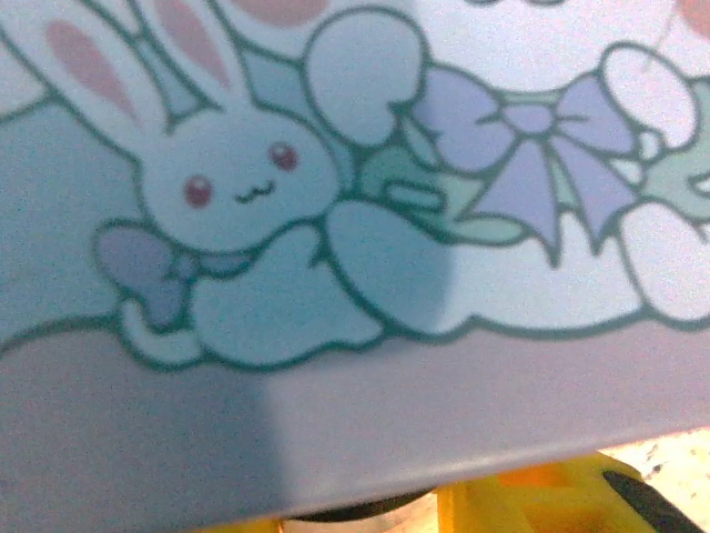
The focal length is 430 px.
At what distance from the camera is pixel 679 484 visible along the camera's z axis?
112mm

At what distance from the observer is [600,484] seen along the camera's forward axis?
5.8 centimetres

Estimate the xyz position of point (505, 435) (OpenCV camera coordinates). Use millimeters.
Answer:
(13, 15, 37)

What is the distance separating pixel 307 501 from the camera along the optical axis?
35 millimetres

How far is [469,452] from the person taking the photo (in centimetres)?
3.7

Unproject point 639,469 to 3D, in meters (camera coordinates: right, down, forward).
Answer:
(0.074, 0.053, 0.112)

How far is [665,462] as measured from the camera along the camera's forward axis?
113mm

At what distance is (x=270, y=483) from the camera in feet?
0.115

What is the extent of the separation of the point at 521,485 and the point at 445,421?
3.1 cm

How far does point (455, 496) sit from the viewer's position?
0.056 meters

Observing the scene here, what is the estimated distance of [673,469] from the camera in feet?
0.370

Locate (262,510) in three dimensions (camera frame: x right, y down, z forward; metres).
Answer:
(-0.008, 0.020, 0.035)

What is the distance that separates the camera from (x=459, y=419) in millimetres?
37
